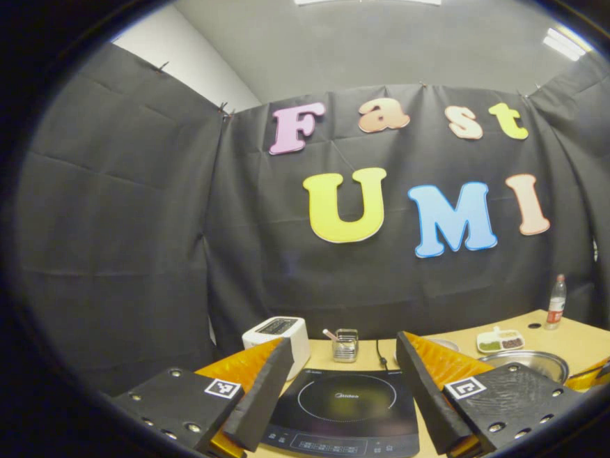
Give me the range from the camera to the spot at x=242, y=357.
11.4 cm.
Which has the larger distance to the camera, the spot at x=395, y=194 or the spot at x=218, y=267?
The spot at x=218, y=267.
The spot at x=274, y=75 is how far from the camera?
192.8 cm.
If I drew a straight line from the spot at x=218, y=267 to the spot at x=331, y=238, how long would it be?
56.5 cm.
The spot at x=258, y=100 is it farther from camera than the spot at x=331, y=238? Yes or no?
Yes.
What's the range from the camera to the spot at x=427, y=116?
83.4 cm.
